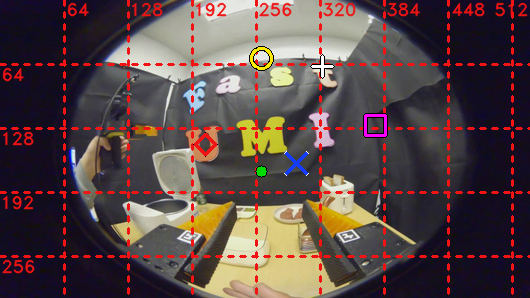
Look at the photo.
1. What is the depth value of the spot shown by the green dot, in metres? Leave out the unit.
0.992
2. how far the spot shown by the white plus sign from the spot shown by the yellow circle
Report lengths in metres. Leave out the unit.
0.637
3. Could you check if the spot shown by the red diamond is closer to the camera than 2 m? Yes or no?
Yes
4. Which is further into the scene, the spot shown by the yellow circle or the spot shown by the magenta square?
spot shown by the yellow circle
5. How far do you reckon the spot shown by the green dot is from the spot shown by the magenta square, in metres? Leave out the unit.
1.039
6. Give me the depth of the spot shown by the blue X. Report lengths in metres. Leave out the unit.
0.980
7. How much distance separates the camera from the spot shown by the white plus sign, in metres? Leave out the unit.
0.951
